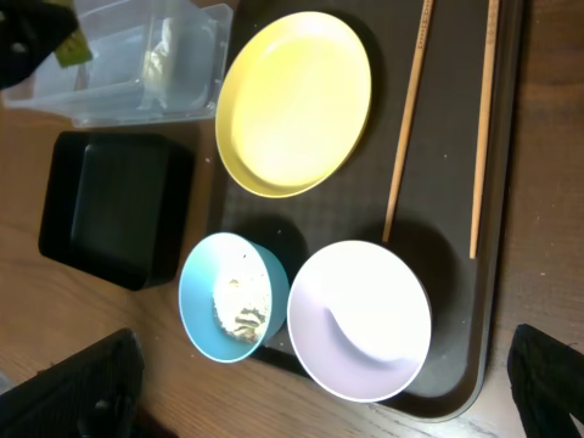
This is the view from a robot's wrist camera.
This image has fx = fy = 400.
Q: Estimate the distance from the camera to the spot at pixel (0, 364).
A: Around 73.3 cm.
Q: Is it the spot at pixel (494, 71) or the spot at pixel (203, 153) that's closer to the camera?
A: The spot at pixel (494, 71) is closer to the camera.
Q: What's the length of the vector from the spot at pixel (203, 153) to the spot at pixel (524, 37)?
A: About 34.4 cm, straight-line.
Q: At what distance from the camera does the spot at pixel (499, 105) appear?
A: Somewhere near 28.8 cm.
